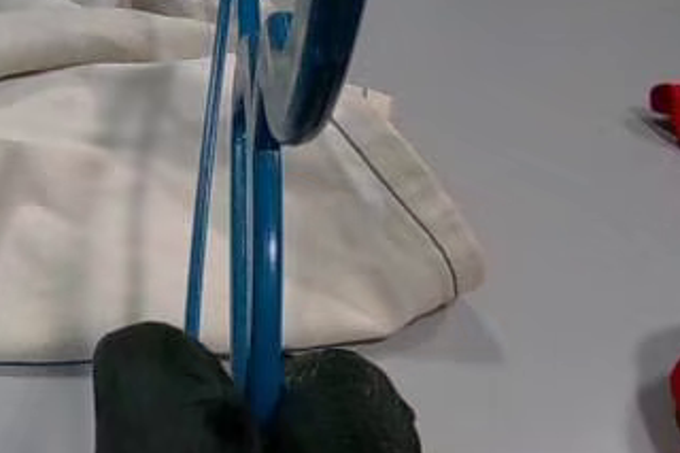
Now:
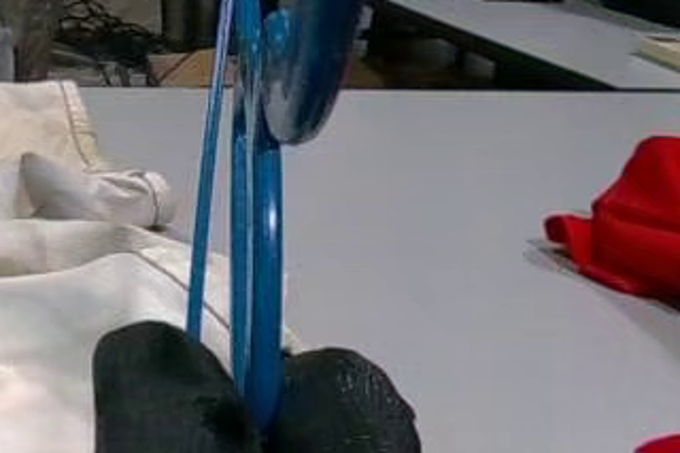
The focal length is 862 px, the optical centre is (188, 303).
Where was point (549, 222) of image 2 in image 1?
[655, 91]
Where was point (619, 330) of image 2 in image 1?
out of view
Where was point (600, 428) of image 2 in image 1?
out of view
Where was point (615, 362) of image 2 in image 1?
out of view
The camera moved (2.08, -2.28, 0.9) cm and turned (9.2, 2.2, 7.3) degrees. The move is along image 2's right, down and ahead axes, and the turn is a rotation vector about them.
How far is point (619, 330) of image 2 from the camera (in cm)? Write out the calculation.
Same point in image 1: out of view, so can't triangulate
Depth ~ 38.7 cm
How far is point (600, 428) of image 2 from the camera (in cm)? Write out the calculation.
Same point in image 1: out of view, so can't triangulate
Depth ~ 31.8 cm
